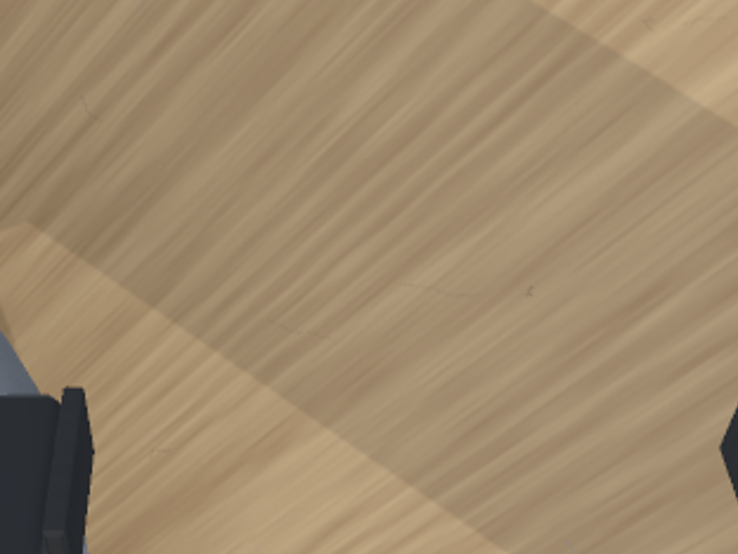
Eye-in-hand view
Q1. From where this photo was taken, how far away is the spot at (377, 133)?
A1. 0.157 metres from the camera.

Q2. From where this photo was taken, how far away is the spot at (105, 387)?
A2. 0.185 metres from the camera.

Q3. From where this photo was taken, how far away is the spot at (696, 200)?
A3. 0.145 metres from the camera.

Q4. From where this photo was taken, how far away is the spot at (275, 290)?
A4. 0.169 metres from the camera.

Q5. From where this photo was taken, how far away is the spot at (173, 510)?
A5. 0.187 metres from the camera.

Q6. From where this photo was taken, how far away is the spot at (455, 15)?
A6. 0.148 metres from the camera.

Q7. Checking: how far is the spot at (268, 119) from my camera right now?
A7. Somewhere near 0.162 metres.

